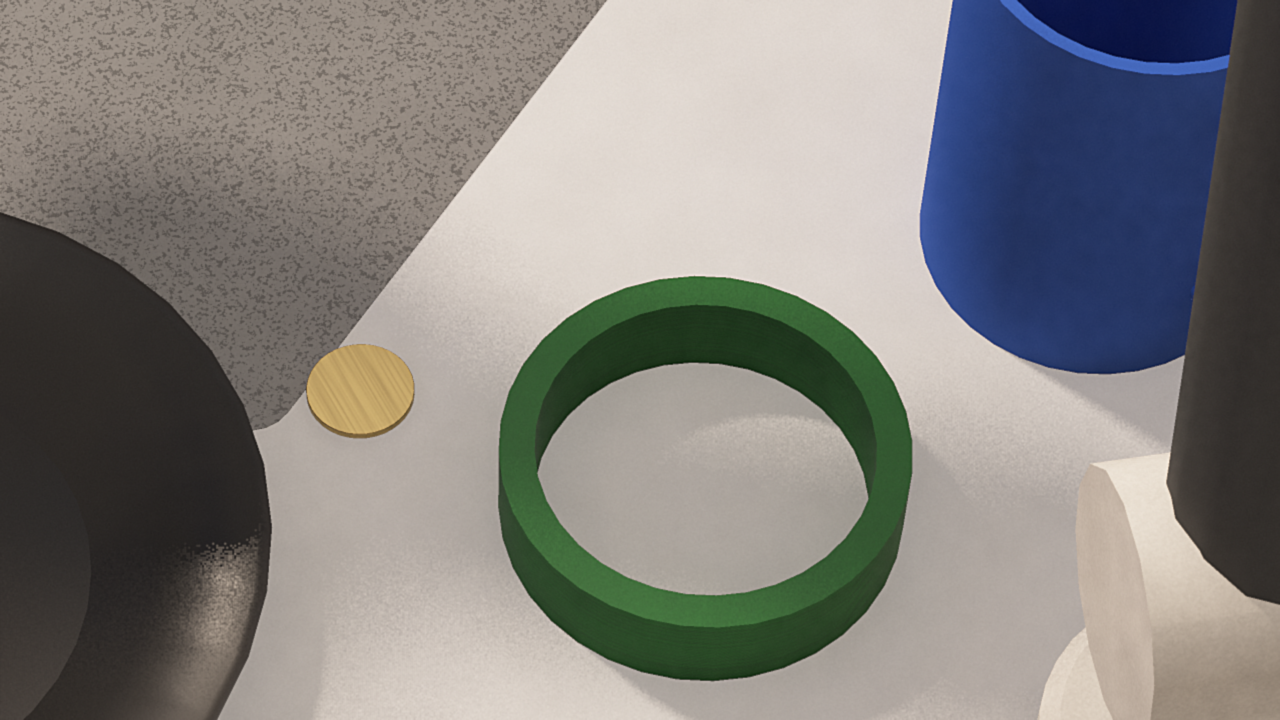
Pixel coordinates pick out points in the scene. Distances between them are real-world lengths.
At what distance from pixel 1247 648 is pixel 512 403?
0.653 ft

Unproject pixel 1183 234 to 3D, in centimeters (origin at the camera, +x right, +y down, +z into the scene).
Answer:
(12.0, -2.8, 87.9)

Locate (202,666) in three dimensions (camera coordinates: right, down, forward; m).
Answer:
(-0.094, 0.066, 0.853)

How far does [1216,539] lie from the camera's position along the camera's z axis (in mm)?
747

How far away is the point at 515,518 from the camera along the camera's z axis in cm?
86.9

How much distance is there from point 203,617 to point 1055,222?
206 millimetres

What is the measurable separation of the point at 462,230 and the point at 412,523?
8.2cm

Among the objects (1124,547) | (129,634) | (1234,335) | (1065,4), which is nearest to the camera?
(1234,335)

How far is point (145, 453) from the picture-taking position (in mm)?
889

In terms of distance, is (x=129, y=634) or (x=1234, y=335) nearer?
(x=1234, y=335)

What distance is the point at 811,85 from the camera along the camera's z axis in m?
0.966

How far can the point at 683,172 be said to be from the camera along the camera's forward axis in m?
0.951

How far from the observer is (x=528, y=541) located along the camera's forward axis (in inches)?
34.10

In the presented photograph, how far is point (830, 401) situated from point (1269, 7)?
26.8 cm

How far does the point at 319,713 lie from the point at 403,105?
0.167m

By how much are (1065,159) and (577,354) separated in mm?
119

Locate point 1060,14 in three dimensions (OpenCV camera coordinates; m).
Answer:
(0.099, -0.081, 0.932)

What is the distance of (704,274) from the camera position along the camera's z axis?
934 mm

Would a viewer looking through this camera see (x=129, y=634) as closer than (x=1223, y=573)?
No

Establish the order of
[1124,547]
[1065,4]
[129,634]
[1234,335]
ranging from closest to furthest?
[1234,335], [1124,547], [129,634], [1065,4]

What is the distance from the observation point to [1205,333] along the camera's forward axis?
0.718 m

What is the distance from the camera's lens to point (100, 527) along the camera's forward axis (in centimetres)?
88.5
